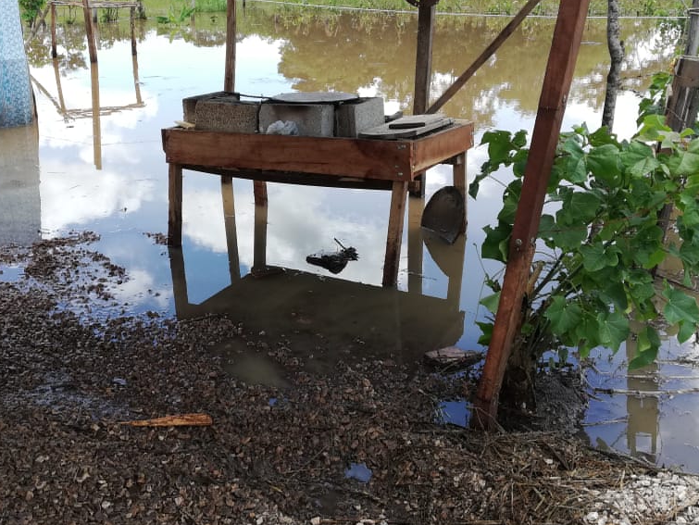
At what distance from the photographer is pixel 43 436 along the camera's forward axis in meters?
2.89

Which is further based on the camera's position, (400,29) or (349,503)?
(400,29)

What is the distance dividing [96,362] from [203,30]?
19404 millimetres

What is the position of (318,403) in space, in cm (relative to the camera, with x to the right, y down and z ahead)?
(-15, 65, 332)

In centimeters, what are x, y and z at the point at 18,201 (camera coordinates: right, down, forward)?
(-308, -56, 626)

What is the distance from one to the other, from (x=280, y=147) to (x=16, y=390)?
226cm

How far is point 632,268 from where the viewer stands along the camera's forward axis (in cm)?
296

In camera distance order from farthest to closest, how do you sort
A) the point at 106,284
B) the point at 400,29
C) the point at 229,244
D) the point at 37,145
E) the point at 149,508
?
the point at 400,29 > the point at 37,145 > the point at 229,244 > the point at 106,284 > the point at 149,508

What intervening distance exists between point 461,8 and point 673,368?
62.1 feet

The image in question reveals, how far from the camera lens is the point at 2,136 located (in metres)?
8.78

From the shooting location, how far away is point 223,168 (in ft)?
16.3

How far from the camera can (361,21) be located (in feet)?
66.2

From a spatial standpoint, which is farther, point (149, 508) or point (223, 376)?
point (223, 376)

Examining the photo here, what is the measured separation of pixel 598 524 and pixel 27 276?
380 cm

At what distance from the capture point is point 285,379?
3581 mm

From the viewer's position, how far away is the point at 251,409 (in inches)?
128

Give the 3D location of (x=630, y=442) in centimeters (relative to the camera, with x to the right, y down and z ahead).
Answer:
(124, 79, 332)

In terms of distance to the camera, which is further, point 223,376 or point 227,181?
point 227,181

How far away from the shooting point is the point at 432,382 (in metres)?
3.59

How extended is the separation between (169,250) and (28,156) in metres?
3.70

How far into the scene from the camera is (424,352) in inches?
157

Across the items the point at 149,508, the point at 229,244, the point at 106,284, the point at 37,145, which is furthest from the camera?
the point at 37,145

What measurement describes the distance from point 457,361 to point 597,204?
1280 millimetres
